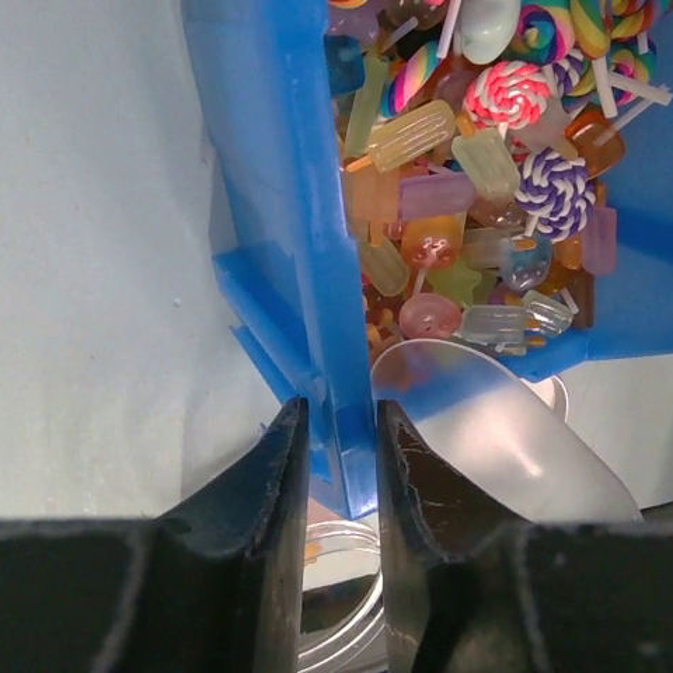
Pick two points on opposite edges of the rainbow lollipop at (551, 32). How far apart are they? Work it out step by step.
True span ≈ 1.5 cm
Opposite edges: (516, 32), (572, 32)
Span in pixels = 572 − 516 = 56 px
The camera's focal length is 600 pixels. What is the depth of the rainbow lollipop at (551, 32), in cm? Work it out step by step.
Depth = focal length × true span ÷ span in pixels = 600 × 1.5 ÷ 56 = 16.1 cm
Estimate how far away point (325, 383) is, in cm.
13.5
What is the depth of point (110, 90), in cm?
18.8
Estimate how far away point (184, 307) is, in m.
0.230
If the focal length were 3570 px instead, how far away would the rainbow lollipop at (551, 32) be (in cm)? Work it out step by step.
Depth = focal length × true span ÷ span in pixels = 3570 × 1.5 ÷ 56 = 95.6 cm
